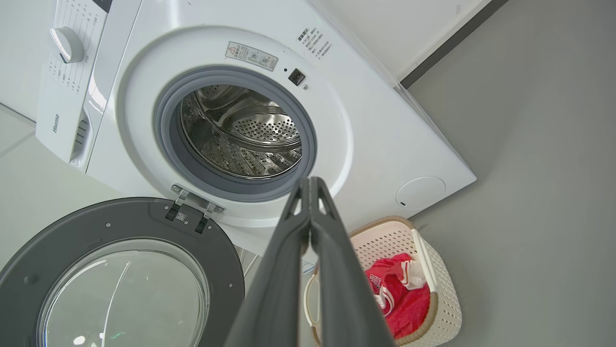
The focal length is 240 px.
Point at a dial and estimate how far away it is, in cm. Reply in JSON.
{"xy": [67, 40], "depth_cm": 35.8}
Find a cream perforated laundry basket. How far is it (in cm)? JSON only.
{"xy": [388, 237], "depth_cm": 56.8}
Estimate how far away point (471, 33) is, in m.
0.84
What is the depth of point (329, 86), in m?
0.41
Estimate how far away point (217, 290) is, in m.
0.56
